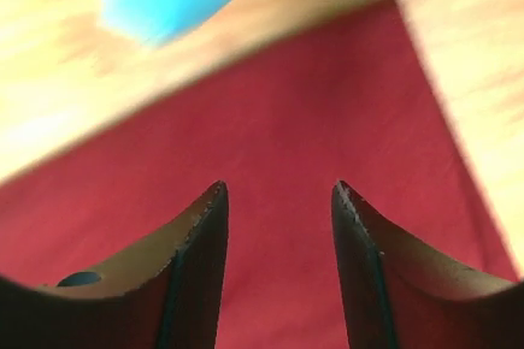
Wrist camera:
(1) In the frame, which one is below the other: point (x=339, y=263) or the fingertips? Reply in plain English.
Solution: Point (x=339, y=263) appears below the fingertips in the frame.
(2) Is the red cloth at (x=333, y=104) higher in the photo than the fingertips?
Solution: Yes.
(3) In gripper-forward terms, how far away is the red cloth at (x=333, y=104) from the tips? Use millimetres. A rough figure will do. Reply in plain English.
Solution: Depth-wise, along the approach, the red cloth lies in front of the fingers by 44 mm.
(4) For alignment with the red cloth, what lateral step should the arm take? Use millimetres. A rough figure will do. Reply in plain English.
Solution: Seen from the wrist camera, the red cloth is offset from the fingertips by 20 mm to the right.
